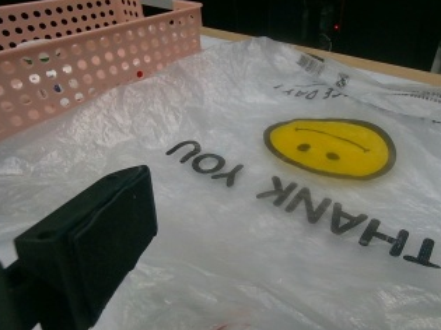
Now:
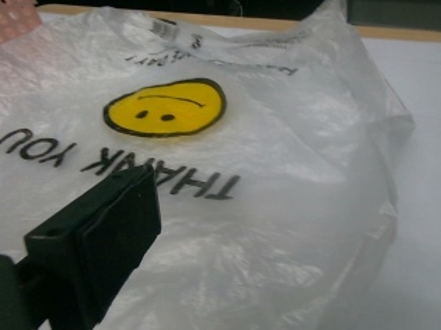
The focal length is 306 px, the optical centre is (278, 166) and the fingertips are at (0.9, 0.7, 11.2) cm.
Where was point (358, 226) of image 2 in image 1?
out of view
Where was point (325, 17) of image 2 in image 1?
out of view
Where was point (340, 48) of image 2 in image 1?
out of view
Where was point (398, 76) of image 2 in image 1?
out of view
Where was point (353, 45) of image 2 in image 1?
out of view
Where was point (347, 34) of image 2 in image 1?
out of view
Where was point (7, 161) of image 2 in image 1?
[182, 171]
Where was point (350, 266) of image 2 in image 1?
out of view
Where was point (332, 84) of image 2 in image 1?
out of view
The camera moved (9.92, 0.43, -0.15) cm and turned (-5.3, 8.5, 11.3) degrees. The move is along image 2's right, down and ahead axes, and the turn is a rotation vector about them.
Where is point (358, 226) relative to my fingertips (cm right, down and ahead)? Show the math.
In image 1: out of view, so can't triangulate
Estimated depth: about 17.4 cm
Right of the camera = (x - centre x) * depth / focal length = (358 - 278) * 17.4 / 306 = 4.5 cm
Down from the camera = (y - centre y) * depth / focal length = (226 - 166) * 17.4 / 306 = 3.4 cm
Offset = (right, down, depth) - fingertips = (4.5, 3.4, 17.4) - (0.9, 0.7, 11.2) = (3.6, 2.7, 6.2) cm
Would the fingertips close on that exact spot? no
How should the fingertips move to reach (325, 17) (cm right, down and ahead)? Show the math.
In image 1: out of view, so can't triangulate
Estimated depth: about 30.2 cm
Right of the camera = (x - centre x) * depth / focal length = (325 - 278) * 30.2 / 306 = 4.6 cm
Down from the camera = (y - centre y) * depth / focal length = (17 - 166) * 30.2 / 306 = -14.7 cm
Offset = (right, down, depth) - fingertips = (4.6, -14.7, 30.2) - (0.9, 0.7, 11.2) = (3.7, -15.4, 19.0) cm
Would the fingertips close on that exact spot? no
